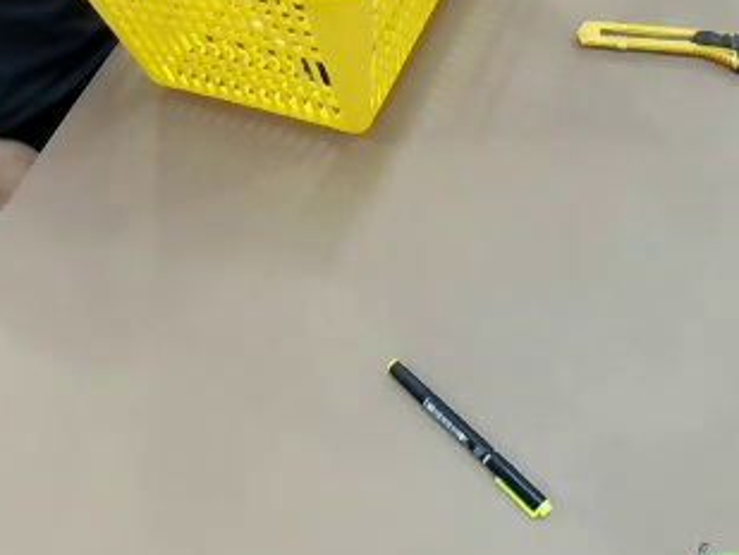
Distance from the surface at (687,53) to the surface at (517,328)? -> 27.7 centimeters
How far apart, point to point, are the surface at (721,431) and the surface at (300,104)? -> 36.1 centimeters
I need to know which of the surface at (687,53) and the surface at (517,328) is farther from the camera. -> the surface at (687,53)
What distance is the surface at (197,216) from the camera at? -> 61.2 centimeters
